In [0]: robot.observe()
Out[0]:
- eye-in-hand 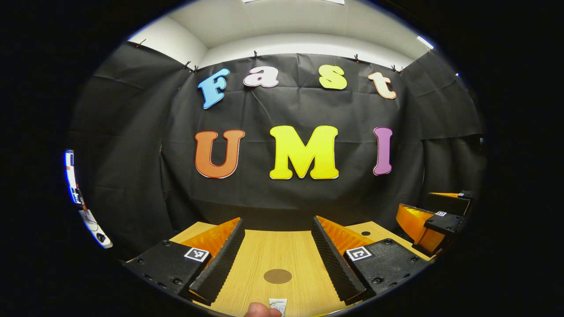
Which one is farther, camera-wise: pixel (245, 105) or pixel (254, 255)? pixel (245, 105)
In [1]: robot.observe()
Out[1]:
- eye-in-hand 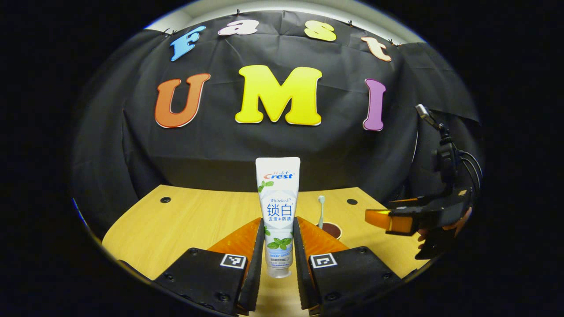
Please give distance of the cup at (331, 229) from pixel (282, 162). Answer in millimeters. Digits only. 263
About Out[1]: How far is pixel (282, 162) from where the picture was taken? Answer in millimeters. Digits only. 125
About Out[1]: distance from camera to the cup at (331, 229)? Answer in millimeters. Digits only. 281
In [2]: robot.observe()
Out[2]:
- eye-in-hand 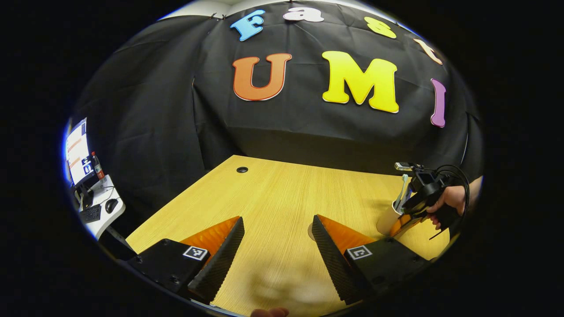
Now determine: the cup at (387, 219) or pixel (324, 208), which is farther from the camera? pixel (324, 208)
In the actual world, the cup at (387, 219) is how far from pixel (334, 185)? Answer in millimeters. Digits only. 261
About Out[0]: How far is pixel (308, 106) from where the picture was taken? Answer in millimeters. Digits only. 681
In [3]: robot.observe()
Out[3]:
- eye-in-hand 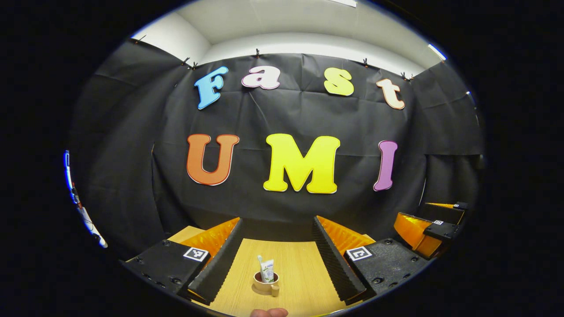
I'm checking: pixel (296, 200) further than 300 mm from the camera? yep
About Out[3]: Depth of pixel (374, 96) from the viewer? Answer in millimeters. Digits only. 639
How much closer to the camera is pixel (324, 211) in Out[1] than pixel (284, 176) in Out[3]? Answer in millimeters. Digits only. 175
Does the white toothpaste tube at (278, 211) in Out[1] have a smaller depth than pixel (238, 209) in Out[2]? yep
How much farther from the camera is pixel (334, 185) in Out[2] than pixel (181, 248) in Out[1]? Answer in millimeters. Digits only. 263
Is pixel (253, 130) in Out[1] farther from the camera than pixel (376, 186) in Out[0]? nope
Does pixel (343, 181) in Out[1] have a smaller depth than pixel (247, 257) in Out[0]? nope
